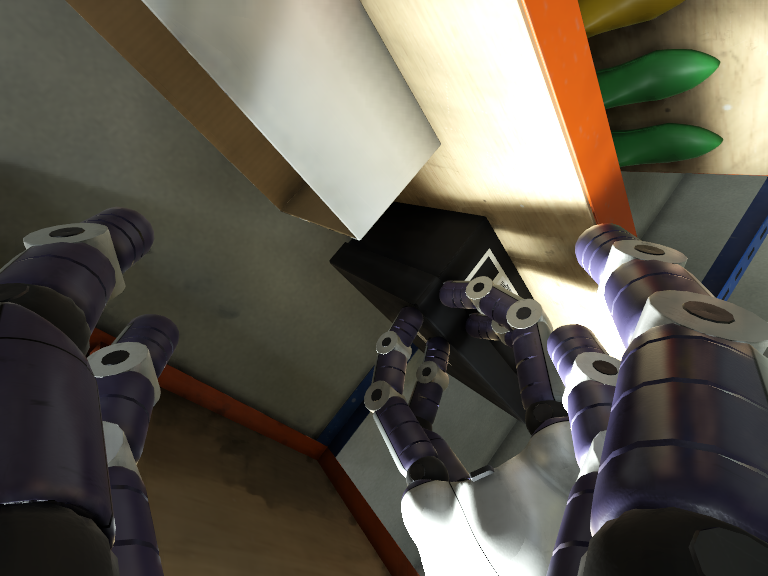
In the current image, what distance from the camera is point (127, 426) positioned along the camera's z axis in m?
0.14

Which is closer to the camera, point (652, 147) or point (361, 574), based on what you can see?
point (361, 574)

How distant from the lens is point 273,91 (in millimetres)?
248

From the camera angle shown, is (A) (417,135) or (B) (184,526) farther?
(B) (184,526)

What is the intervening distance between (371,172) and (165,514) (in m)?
0.36

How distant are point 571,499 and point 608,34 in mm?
707

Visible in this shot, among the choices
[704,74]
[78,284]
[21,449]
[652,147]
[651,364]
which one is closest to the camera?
[21,449]

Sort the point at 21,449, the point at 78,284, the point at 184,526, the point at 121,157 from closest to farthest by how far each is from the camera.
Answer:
the point at 21,449 < the point at 78,284 < the point at 184,526 < the point at 121,157

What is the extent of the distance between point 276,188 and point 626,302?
407 millimetres

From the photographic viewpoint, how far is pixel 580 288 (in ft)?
1.26

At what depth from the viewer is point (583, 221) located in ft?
0.98

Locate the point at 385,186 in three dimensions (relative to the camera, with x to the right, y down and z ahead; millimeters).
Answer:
(1, -85, 318)

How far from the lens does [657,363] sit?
87 millimetres

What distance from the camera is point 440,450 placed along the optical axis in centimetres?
33.3

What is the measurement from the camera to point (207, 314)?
0.59m

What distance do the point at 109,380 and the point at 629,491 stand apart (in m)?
0.18

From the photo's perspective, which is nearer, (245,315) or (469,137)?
(469,137)

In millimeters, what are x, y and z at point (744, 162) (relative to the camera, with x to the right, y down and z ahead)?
(575, -200, 605)

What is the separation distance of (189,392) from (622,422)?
64.6 centimetres

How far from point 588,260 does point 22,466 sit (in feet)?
0.64

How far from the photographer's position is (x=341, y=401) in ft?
2.58

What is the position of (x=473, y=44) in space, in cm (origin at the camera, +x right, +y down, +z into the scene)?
(5.5, -14.9, 23.2)

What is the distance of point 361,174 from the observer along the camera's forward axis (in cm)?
30.2
